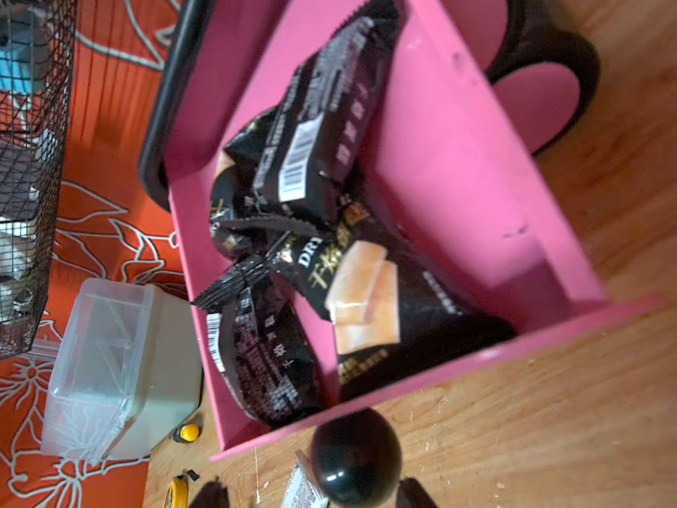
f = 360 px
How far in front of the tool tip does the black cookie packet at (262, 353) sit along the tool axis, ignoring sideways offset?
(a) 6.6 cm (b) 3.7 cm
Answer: a
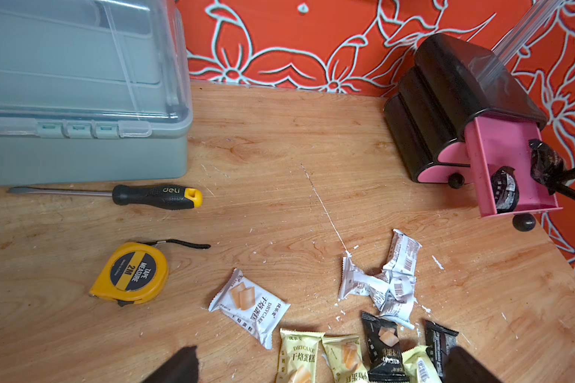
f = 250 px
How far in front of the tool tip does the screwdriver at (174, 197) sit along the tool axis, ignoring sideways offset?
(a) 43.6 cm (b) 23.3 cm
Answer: b
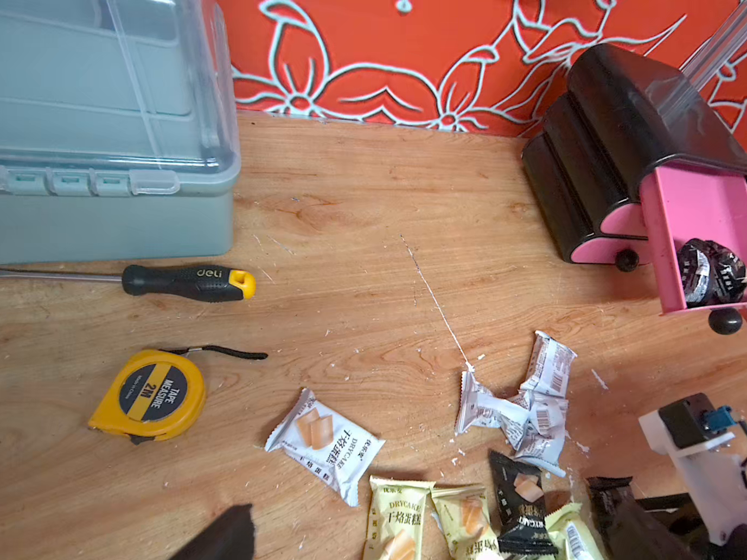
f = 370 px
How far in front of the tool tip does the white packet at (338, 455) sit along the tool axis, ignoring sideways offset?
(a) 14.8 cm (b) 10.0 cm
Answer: a
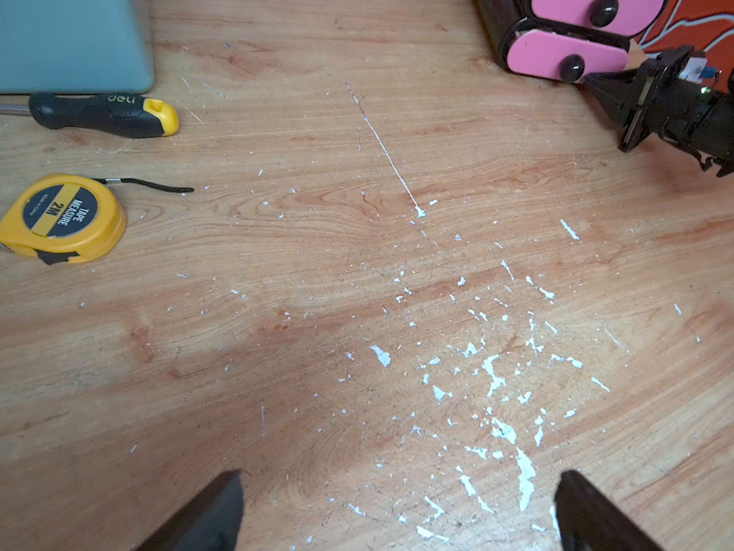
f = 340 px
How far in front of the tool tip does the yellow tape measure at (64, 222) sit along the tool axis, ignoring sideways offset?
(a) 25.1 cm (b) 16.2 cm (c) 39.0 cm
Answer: b
